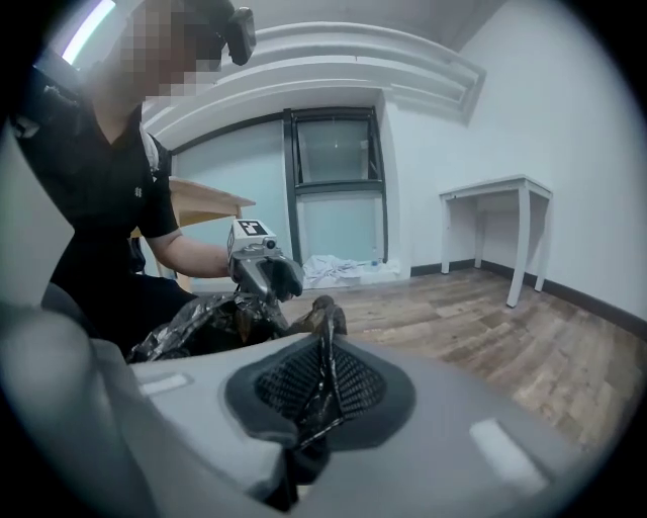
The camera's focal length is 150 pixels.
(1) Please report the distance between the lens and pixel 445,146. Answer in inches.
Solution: 42.2in
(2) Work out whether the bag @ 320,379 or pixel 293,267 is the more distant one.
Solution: pixel 293,267
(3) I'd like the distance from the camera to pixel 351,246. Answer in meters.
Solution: 1.607m
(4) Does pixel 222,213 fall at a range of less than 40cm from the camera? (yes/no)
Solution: no
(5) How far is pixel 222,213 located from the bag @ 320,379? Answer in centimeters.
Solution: 113.8cm
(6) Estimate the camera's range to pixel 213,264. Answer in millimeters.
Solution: 311mm
